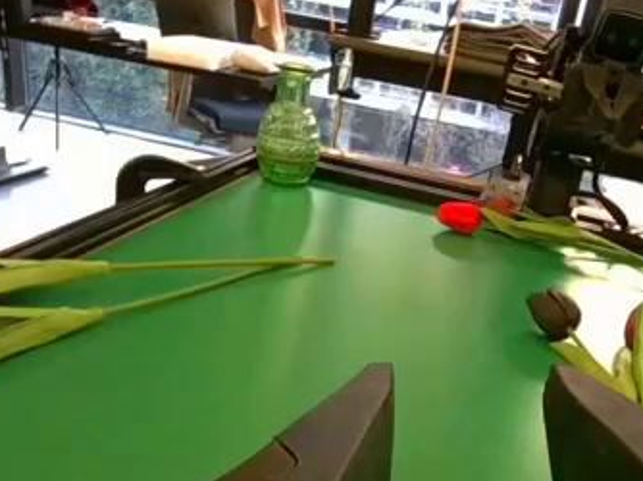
### Image-frame direction for moving the black tulip at (x=553, y=308) into line with the gripper: left or right?
left

### Given the fingertips' 6.4 in straight-line range, does the leaf at (x=45, y=328) lie in range? Yes or no?
no

